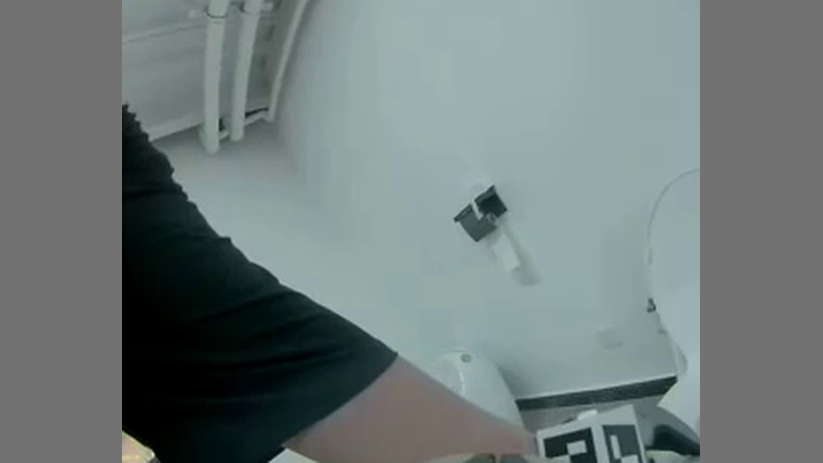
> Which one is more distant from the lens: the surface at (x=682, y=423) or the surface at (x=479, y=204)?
The surface at (x=479, y=204).
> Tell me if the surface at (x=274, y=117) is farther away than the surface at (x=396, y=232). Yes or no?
Yes.
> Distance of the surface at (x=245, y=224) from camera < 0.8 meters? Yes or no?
No.
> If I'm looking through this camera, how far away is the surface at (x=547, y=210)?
Approx. 0.98 meters.
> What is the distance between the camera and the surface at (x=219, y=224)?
Approx. 1.76 meters.
